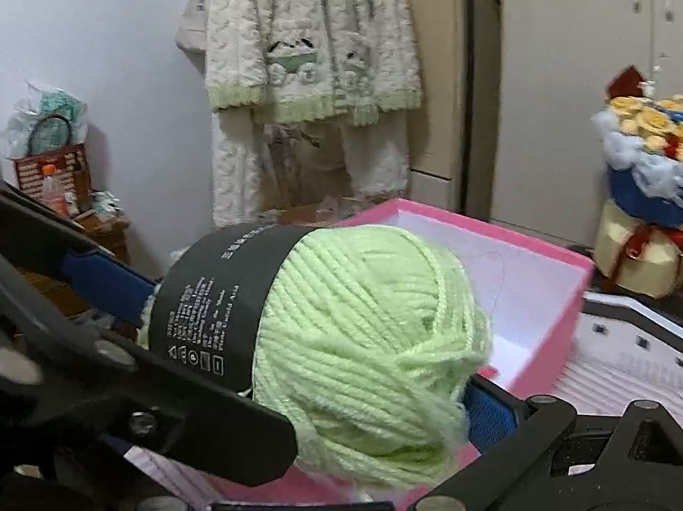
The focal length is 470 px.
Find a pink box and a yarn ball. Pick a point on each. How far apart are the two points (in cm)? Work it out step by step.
Pink box: at (529, 283), depth ≈ 36.8 cm
Yarn ball: at (374, 335), depth ≈ 10.7 cm
Gap across the image ≈ 17.7 cm
Depth gap = 36.8 - 10.7 = 26.1 cm
Total distance = sqrt(gap across the image^2 + depth gap^2) = sqrt(17.7^2 + 26.1^2) = 31.5 cm
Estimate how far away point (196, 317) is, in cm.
12.2
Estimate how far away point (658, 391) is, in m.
0.332
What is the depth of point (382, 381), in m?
0.102
